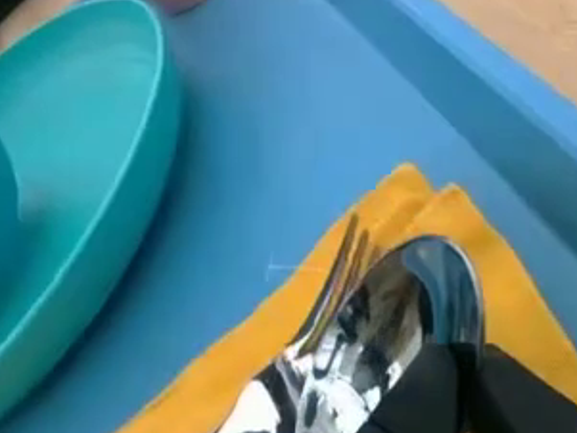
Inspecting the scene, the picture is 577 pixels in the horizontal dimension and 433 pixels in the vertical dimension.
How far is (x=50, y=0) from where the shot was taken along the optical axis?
534mm

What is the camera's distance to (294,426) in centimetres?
14.5

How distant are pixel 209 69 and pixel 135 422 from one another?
17.0 cm

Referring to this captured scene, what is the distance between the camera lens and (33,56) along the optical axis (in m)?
0.376

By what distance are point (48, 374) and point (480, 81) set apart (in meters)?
0.182

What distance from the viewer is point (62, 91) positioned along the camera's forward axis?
354 mm

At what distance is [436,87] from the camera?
7.65 inches

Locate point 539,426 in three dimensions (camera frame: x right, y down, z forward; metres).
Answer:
(0.029, 0.025, 0.068)

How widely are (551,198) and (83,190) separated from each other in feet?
0.698

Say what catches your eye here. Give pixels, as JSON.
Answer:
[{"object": "spoon", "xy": [420, 288]}]

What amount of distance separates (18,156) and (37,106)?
3.1 cm

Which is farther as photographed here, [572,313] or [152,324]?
[152,324]

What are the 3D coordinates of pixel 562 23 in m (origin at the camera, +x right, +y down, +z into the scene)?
(0.087, -0.061, 0.189)

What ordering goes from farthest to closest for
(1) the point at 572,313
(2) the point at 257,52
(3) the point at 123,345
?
(2) the point at 257,52 > (3) the point at 123,345 > (1) the point at 572,313

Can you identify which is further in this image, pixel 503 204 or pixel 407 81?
pixel 407 81

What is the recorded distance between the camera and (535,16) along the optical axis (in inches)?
7.78

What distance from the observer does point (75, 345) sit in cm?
23.9

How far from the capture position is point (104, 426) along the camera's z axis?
0.206 m
